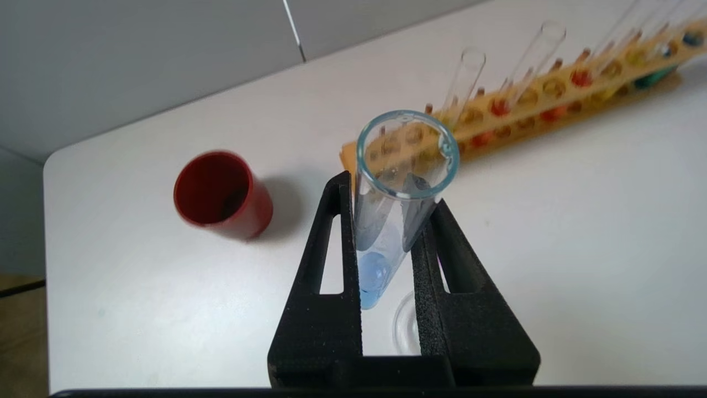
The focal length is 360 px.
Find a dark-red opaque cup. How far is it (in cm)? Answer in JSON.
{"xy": [222, 197], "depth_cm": 43.0}
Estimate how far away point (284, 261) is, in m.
0.414
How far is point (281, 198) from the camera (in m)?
0.440
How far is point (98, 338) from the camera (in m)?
0.407
